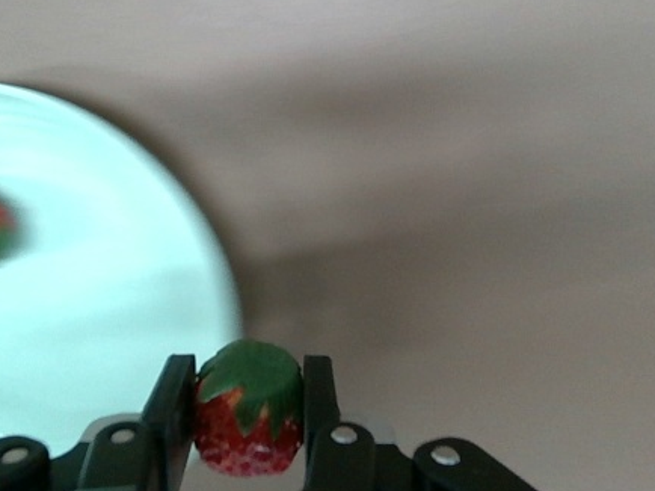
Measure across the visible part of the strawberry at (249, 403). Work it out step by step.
Physical span ~ 3.2 cm
Edges: (249, 340), (249, 475)
Apparent span = 475 - 340 = 135 px
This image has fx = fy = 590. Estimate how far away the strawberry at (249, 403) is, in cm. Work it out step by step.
Distance from the camera = focal length * physical span / apparent span = 590 * 3.2 / 135 = 14.0 cm
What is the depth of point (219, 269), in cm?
23.0
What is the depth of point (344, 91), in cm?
23.1
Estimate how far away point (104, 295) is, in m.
0.26
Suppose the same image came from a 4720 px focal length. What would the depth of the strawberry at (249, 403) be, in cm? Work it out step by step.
Distance from the camera = focal length * physical span / apparent span = 4720 * 3.2 / 135 = 111.9 cm
